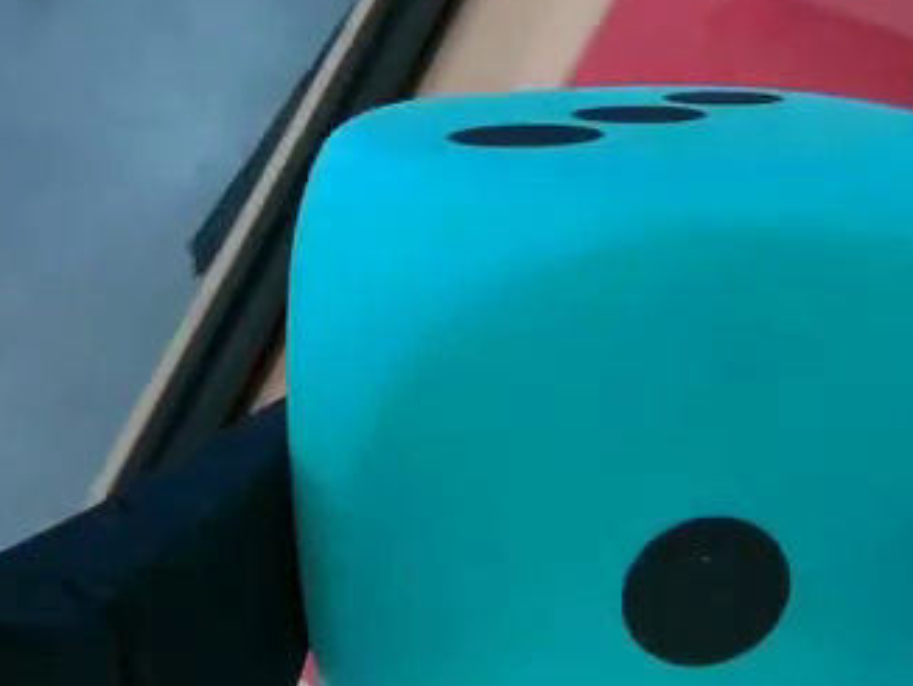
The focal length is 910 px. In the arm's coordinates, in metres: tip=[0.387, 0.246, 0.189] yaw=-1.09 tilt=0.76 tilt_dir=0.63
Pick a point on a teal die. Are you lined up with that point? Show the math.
Teal die: pixel (681, 373)
Going straight down, the gripper lands at: (646, 428)
Offset right in the picture ≈ 0.005 m
Offset up in the picture ≈ -0.004 m
Picture right, in the arm's axes = (cos(yaw), sin(yaw)) = (cos(-1.09), sin(-1.09)) = (0.462, -0.887)
Picture up, in the arm's axes = (-sin(yaw), cos(yaw)) = (0.887, 0.462)
Move = offset right × picture right + offset up × picture up = 0.005 × (0.462, -0.887) + (-0.004) × (0.887, 0.462) = (-0.001, -0.006) m
New position = tip + move = (0.387, 0.246) + (-0.001, -0.006) = (0.386, 0.240) m
Length of the move = √((-0.001)² + (-0.006)²) = 0.006 m
Lined up (within 0.02 m)? 0.006 < 0.02, so yes
